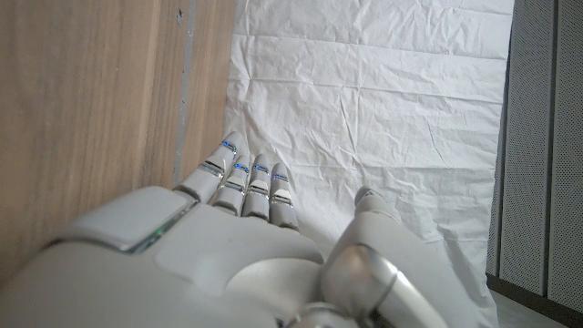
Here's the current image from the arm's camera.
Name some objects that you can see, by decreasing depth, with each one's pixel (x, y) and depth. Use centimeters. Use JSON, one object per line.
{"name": "white cloth sheet", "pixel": [401, 99], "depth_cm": 57.3}
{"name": "brown wooden panel", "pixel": [213, 25], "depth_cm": 35.9}

